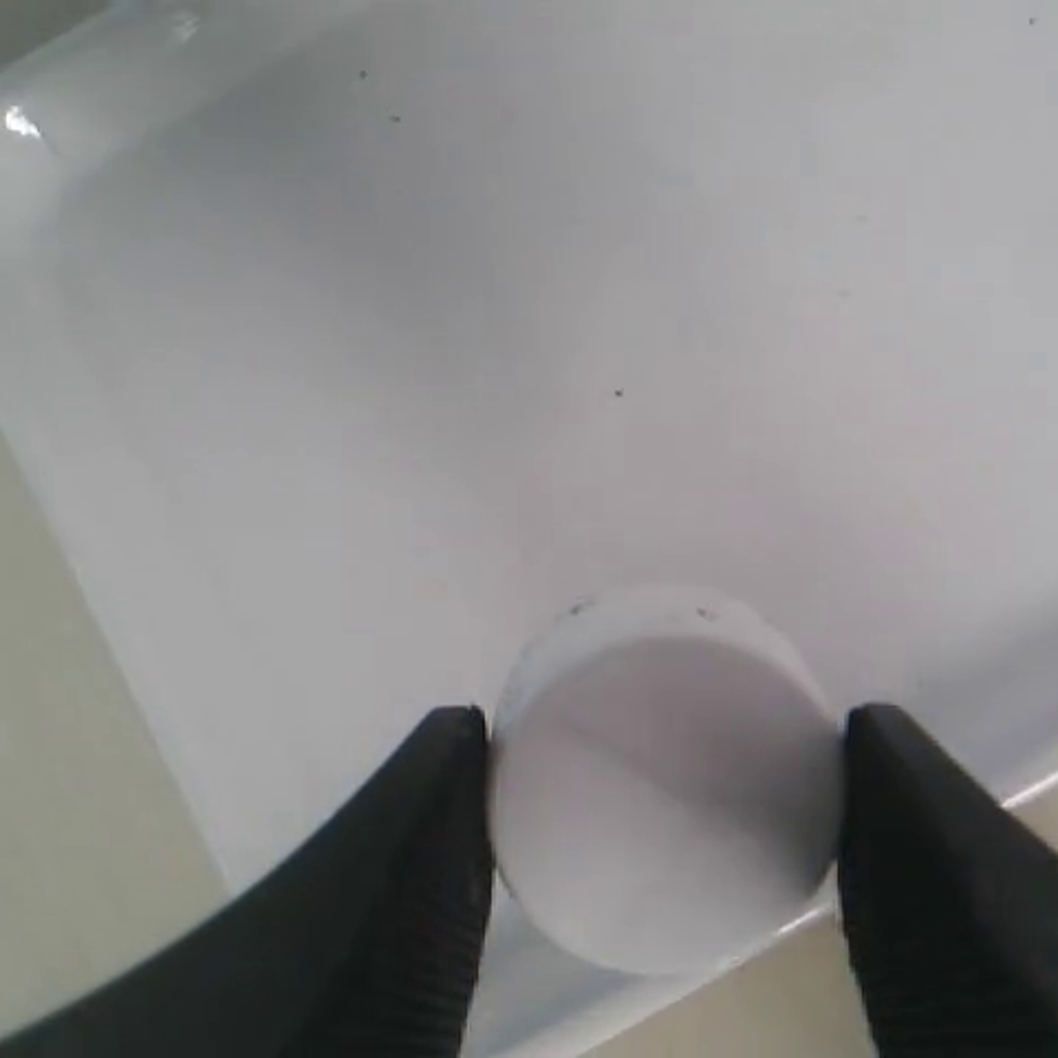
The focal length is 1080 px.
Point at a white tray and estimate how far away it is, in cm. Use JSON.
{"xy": [679, 307], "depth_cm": 19.6}
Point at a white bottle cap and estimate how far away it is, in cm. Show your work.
Position in the image: (662, 805)
Opposite edges: (492, 782), (840, 782)
Span in the image = 840 - 492 = 348 px
Physical span ≈ 3.5 cm
Distance from the camera = focal length × physical span / span in the image = 1080 × 3.5 / 348 = 10.9 cm
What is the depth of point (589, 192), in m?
0.200
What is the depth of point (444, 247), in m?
0.200
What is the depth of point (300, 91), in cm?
20.6
